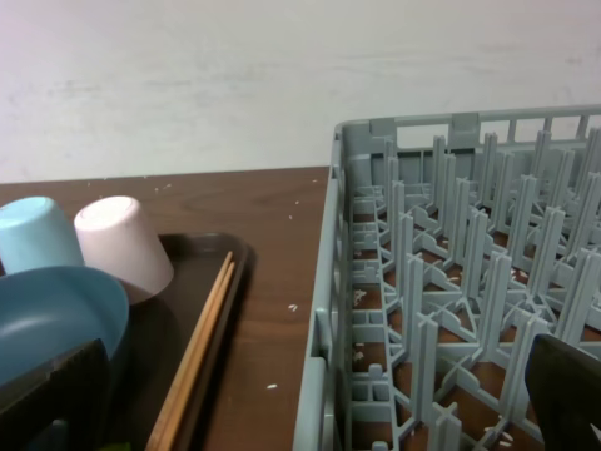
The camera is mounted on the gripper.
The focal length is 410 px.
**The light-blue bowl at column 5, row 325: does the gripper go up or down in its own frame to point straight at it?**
Down

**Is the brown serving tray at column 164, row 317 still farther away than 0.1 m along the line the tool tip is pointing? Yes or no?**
Yes

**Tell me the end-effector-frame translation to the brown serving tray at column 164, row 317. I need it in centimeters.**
13.9 cm left; 15.2 cm down; 21.7 cm forward

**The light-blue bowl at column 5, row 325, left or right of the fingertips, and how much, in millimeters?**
277 mm left

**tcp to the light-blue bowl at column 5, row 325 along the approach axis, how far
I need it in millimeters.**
209 mm

